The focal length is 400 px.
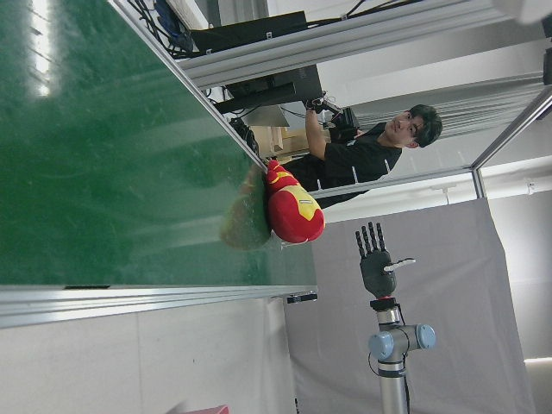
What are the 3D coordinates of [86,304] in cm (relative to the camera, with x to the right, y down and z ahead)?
(-12.4, 6.4, 25.9)

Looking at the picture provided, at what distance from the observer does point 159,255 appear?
0.36 m

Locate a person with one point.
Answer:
(379, 151)

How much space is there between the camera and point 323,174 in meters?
1.98

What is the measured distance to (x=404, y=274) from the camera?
1.70m

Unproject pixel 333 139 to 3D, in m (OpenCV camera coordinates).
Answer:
(0.315, -0.382, 2.235)

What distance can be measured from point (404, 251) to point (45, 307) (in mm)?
1646

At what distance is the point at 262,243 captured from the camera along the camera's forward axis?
0.77 m

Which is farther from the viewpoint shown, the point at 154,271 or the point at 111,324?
the point at 111,324

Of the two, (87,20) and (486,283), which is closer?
(87,20)

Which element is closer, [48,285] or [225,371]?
[48,285]

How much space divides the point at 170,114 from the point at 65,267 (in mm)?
241

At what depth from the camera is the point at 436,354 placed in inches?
63.27

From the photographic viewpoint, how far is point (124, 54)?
0.36 metres

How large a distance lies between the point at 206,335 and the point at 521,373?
1.31 meters

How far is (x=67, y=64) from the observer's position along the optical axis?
279 mm

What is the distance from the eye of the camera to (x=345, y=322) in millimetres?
1745

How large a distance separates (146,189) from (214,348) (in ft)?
2.33
